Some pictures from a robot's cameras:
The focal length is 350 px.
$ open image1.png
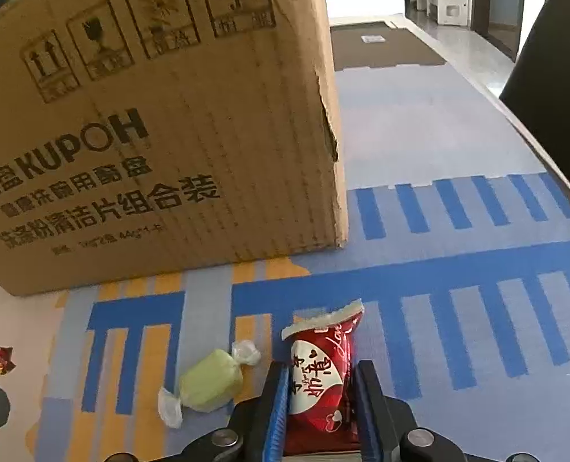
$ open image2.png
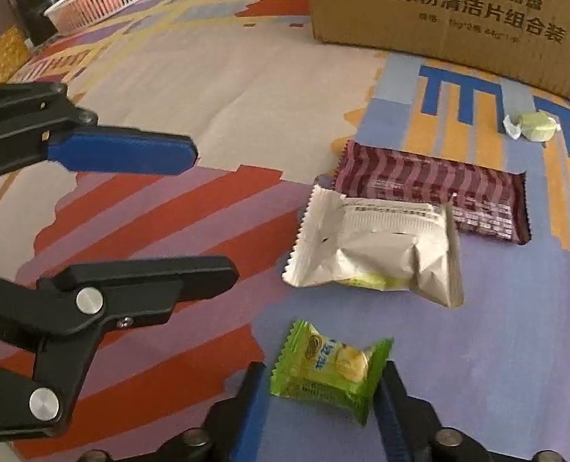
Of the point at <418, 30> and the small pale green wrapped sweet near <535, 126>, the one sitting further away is the point at <418, 30>.
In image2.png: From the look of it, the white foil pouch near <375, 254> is 120 millimetres from the camera.
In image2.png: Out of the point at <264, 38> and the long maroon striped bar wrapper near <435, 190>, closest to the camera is the long maroon striped bar wrapper near <435, 190>.
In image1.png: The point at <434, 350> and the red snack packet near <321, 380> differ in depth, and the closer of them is the red snack packet near <321, 380>.
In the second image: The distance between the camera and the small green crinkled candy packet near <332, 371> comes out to 107 millimetres.
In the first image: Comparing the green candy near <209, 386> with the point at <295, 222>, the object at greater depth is the point at <295, 222>.
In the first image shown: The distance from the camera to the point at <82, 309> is 175 millimetres.
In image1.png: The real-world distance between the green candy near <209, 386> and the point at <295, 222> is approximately 75 millimetres.
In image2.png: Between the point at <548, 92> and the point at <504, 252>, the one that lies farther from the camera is the point at <548, 92>.
